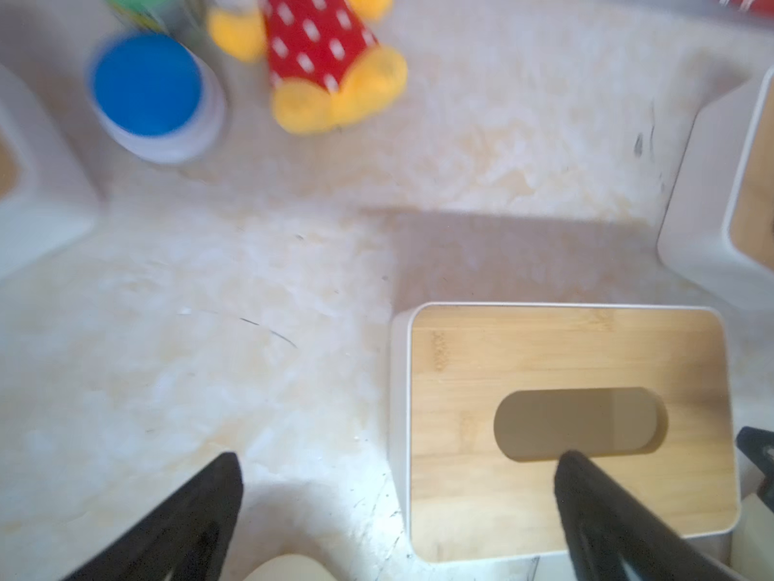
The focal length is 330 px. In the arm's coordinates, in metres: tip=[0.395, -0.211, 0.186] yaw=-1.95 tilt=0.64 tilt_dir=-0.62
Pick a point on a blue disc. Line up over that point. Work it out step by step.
Blue disc: at (145, 77)
Where the gripper would land: (359, 387)
Offset right in the image ≈ -0.156 m
Offset up in the image ≈ 0.209 m
Image right, in the arm's axes = (cos(yaw), sin(yaw)) = (cos(-1.95), sin(-1.95)) = (-0.370, -0.929)
Image up, in the arm's axes = (-sin(yaw), cos(yaw)) = (0.929, -0.370)
Move = offset right × image right + offset up × image up = -0.156 × (-0.370, -0.929) + 0.209 × (0.929, -0.370) = (0.252, 0.068) m
Target = tip + move = (0.395, -0.211) + (0.252, 0.068) = (0.647, -0.143) m
Distance to move = √(0.252² + 0.068²) = 0.261 m
Lined up to begin with (within 0.02 m)? 0.261 ≥ 0.02, so no
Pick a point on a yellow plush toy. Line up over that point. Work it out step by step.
Yellow plush toy: at (339, 77)
Where the gripper would land: (359, 387)
Offset right in the image ≈ -0.020 m
Offset up in the image ≈ 0.207 m
Image right, in the arm's axes = (cos(yaw), sin(yaw)) = (cos(-1.95), sin(-1.95)) = (-0.370, -0.929)
Image up, in the arm's axes = (-sin(yaw), cos(yaw)) = (0.929, -0.370)
Move = offset right × image right + offset up × image up = -0.020 × (-0.370, -0.929) + 0.207 × (0.929, -0.370) = (0.200, -0.058) m
Target = tip + move = (0.395, -0.211) + (0.200, -0.058) = (0.595, -0.269) m
Distance to move = √(0.200² + (-0.058)²) = 0.208 m
Lined up to begin with (within 0.02 m)? 0.208 ≥ 0.02, so no
